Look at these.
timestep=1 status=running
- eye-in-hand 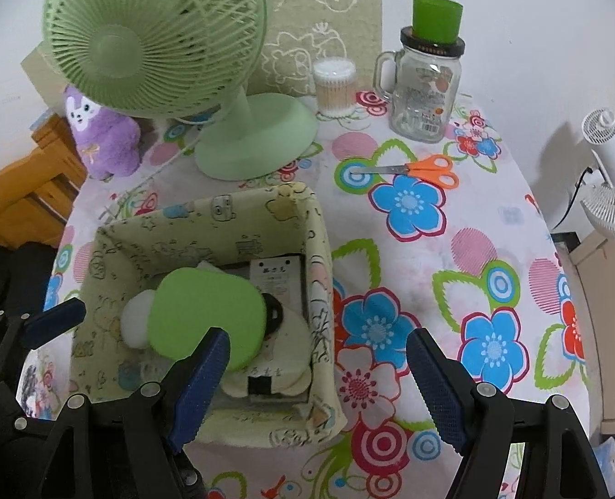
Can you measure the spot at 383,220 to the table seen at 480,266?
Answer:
Approximately 4.2 inches.
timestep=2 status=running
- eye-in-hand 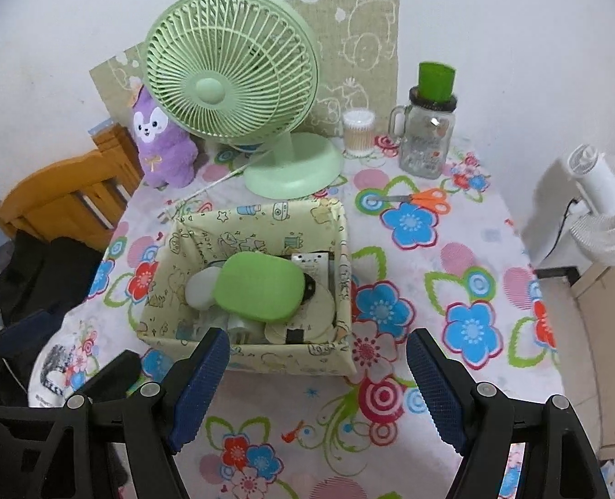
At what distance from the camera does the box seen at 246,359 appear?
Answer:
Close to 8.4 inches.
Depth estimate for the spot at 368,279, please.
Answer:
13.1 inches.
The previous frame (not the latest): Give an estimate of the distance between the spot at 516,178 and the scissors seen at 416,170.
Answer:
roughly 5.6 inches
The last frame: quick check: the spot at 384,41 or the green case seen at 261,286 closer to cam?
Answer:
I'd say the green case seen at 261,286.
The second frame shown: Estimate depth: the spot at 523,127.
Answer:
I'd say 17.3 inches.
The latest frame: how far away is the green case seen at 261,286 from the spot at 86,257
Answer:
About 33.9 inches apart.
